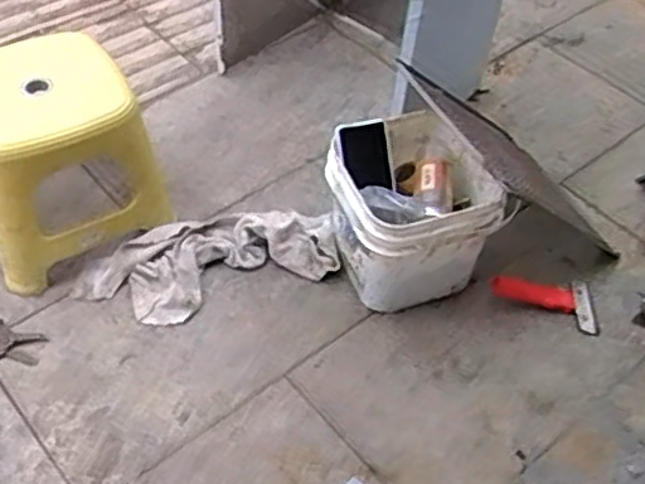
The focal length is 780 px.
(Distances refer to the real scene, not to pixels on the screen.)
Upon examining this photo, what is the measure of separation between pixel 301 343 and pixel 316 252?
0.455ft

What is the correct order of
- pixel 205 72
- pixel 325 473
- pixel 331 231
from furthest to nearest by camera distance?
pixel 205 72, pixel 331 231, pixel 325 473

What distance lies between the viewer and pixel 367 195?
101.7 centimetres

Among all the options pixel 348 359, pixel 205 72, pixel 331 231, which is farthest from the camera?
pixel 205 72

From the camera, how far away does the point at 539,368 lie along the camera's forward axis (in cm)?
110.4

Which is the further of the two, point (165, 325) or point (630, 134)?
point (630, 134)

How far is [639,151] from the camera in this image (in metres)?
1.456

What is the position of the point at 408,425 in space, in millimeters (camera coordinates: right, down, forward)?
(114, 242, 1030)

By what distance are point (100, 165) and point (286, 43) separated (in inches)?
18.83

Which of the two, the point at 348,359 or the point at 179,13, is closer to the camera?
the point at 348,359

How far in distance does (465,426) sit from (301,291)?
0.307 metres

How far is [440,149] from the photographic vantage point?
114.8 cm

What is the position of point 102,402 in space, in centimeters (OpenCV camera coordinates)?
(-28.8, 21.1, 102.5)

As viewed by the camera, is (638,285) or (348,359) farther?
(638,285)

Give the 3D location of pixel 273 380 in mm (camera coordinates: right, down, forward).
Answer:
(-65, 186, 1054)

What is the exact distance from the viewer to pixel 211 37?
1.460 m

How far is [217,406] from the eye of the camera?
1.028m

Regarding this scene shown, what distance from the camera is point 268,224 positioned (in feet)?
3.844

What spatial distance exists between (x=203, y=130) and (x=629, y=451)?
827 mm

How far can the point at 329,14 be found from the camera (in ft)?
5.307

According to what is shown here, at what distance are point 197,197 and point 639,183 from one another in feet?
2.584

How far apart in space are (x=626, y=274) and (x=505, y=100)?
0.435 m

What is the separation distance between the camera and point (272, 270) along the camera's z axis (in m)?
1.169
